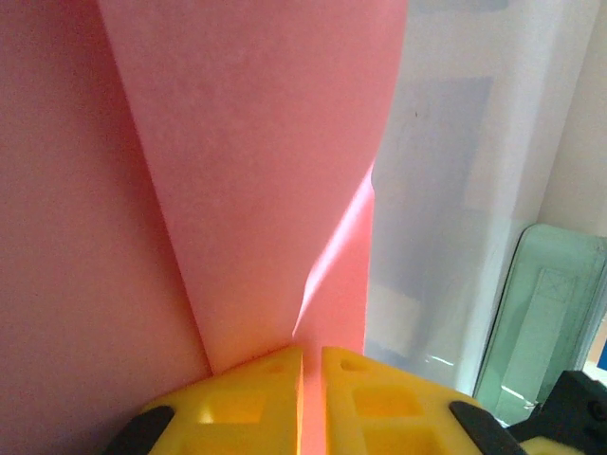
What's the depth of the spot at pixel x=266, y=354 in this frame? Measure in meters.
0.085 meters
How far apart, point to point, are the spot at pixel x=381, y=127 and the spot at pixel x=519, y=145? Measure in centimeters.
23.3 centimeters
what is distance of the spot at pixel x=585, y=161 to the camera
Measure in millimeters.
541 millimeters
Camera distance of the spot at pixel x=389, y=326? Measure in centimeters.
15.5 centimeters
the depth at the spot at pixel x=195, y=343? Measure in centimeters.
7.0 centimeters
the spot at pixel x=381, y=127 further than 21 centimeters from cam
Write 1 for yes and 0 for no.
0
